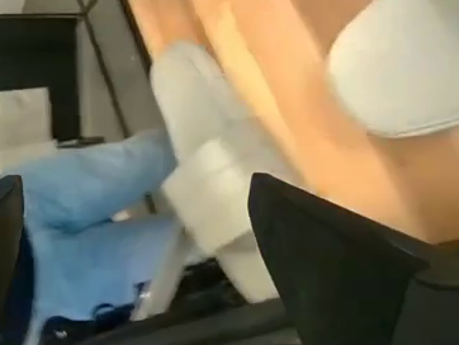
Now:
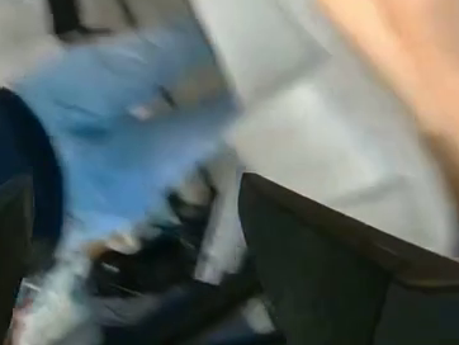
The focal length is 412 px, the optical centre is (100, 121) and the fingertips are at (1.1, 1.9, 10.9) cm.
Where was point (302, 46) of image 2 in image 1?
[221, 119]
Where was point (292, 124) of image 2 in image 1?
[209, 175]
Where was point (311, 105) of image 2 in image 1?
[221, 159]
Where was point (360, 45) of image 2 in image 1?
[265, 125]
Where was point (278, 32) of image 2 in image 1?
[204, 109]
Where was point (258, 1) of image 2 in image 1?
[193, 87]
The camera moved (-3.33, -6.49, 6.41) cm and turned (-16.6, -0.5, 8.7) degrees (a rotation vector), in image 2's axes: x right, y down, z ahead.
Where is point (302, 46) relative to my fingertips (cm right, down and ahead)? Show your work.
In image 1: (221, 119)
Lens distortion: small
Corrected for the turn = (221, 119) rotated by (16.6, 0.5, -8.7) degrees = (220, -24)
Parallax in x = 220 - 302 = -82 px
Pixels from centre = 220 - 100 = 120 px
Depth = (focal length * move right - pixels from centre * move ahead) / parallax = (412 * (-3.33) - 120 * 6.41) / (-82) = (-1371.96 - 769.2) / (-82) = -2141.16 / (-82) = 26.1 cm
Right of the camera = (x - centre x) * depth / focal length = (302 - 100) * 26.1 / 412 = 12.8 cm
Down from the camera = (y - centre y) * depth / focal length = (46 - 121) * 26.1 / 412 = -4.8 cm
From the fingertips = (right, down, depth) - fingertips = (12.8, -4.8, 26.1) - (1.1, 1.9, 10.9) = (11.7, -6.7, 15.2) cm
Would closing now pinch that exact spot? no
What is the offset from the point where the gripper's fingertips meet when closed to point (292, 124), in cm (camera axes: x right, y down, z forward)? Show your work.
In image 1: (209, 175)
Lens distortion: small
Corrected for the turn = (209, 175) rotated by (16.6, 0.5, -8.7) degrees = (212, 37)
Parallax in y = 37 - 124 = -87 px
Pixels from centre = 37 - 121 = -84 px
Depth = (focal length * move down - pixels from centre * move ahead) / parallax = (412 * (-6.49) - (-84) * 6.41) / (-87) = (-2673.88 - (-538.44)) / (-87) = -2135.44 / (-87) = 24.5 cm
Right of the camera = (x - centre x) * depth / focal length = (292 - 100) * 24.5 / 412 = 11.4 cm
Down from the camera = (y - centre y) * depth / focal length = (124 - 121) * 24.5 / 412 = 0.2 cm
From the fingertips = (right, down, depth) - fingertips = (11.4, 0.2, 24.5) - (1.1, 1.9, 10.9) = (10.3, -1.7, 13.6) cm
Would closing now pinch that exact spot? no
